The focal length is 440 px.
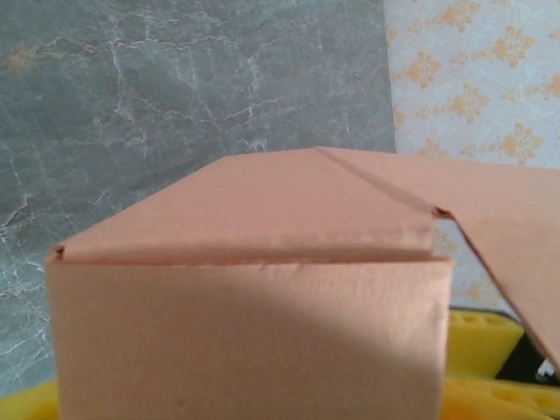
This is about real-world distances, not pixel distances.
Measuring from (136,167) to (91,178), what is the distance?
34mm

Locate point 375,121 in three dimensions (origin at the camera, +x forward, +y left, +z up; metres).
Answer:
(0.620, -0.132, 0.124)

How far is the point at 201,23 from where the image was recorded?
1.109 ft

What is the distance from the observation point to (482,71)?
662 millimetres

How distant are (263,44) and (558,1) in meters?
0.453

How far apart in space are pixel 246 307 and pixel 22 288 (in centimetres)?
21.2

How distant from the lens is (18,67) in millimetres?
217

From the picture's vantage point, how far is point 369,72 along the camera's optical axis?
0.618m

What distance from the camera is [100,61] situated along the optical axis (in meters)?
0.259

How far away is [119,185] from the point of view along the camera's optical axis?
264 mm

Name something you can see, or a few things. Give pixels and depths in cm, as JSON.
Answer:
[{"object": "box wall", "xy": [252, 356], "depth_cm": 4.5}]

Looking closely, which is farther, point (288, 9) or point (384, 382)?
point (288, 9)

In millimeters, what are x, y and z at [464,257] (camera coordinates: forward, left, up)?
(661, -270, -70)

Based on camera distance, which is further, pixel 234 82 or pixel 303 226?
pixel 234 82

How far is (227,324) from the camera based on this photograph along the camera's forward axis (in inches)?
1.76

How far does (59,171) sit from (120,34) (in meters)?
0.102

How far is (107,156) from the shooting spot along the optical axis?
10.18 inches

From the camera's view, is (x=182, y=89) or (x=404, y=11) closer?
(x=182, y=89)
